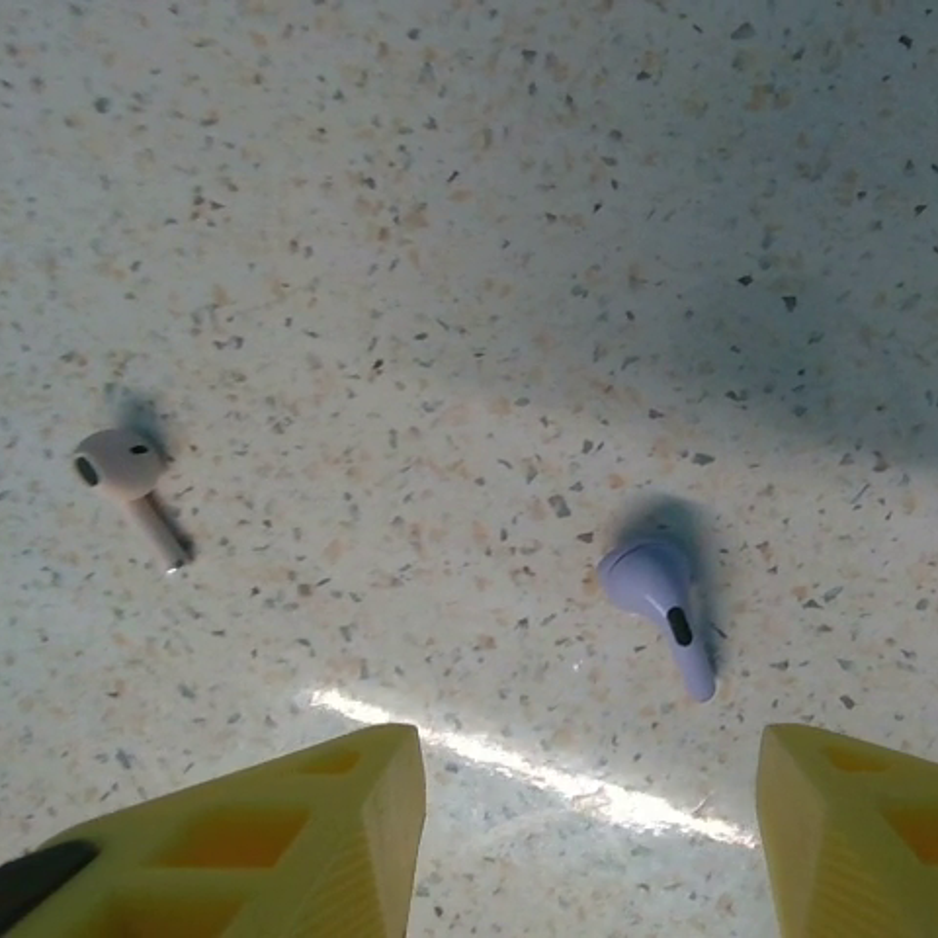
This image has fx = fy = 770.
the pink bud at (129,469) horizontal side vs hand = left
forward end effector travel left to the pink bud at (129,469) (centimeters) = 7
